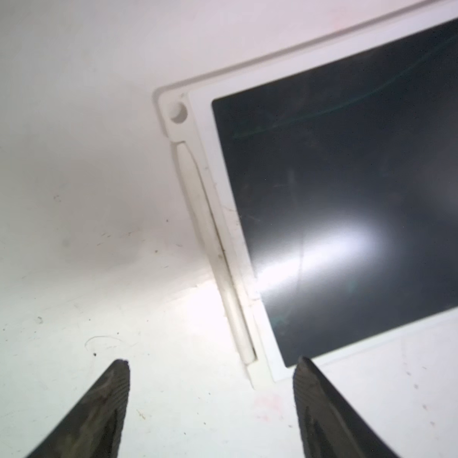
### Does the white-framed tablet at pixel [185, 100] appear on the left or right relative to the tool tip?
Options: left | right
left

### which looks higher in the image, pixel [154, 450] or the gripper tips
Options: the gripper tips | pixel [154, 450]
the gripper tips

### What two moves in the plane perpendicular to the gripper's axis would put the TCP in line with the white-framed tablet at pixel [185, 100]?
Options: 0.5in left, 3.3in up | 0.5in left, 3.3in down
0.5in left, 3.3in up

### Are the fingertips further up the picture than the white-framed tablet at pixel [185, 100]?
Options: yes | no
no

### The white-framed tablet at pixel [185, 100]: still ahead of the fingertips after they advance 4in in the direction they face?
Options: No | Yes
No

